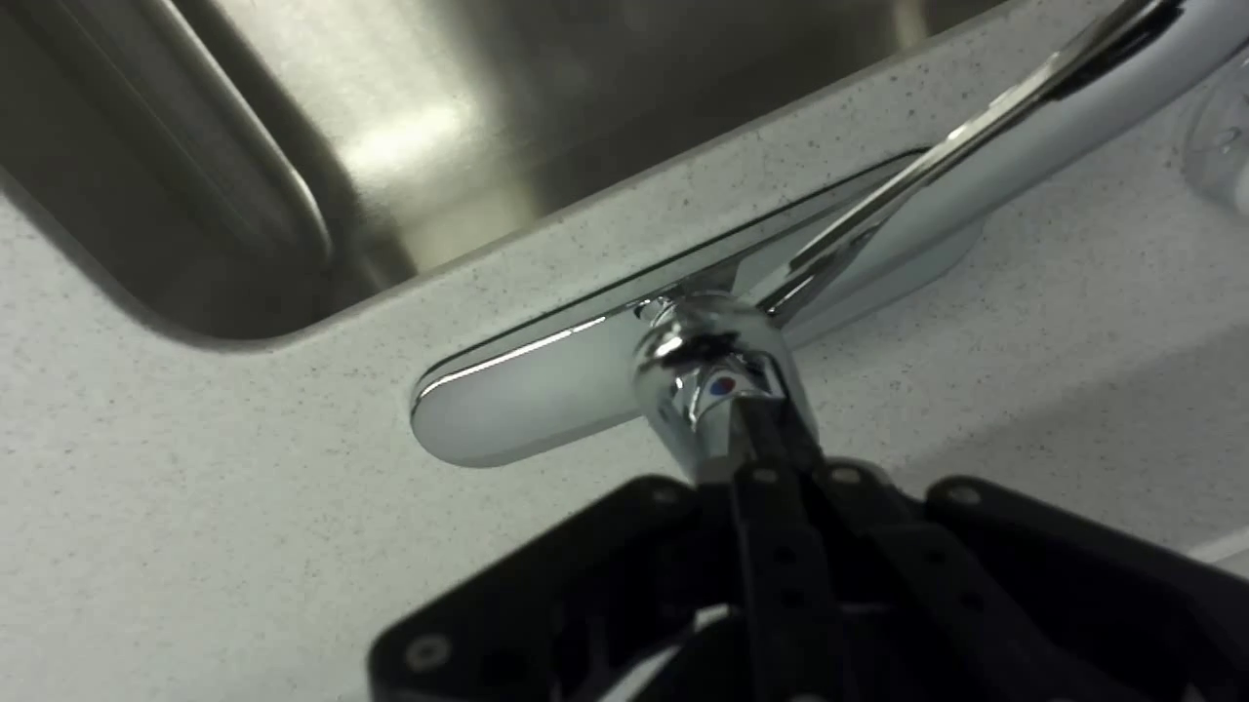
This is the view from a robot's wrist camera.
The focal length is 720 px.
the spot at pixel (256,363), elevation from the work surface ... 0.0in.
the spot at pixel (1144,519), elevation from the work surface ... 3.1in.
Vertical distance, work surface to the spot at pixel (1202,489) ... 3.0in.
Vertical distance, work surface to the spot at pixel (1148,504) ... 2.9in.
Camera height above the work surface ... 10.0in.
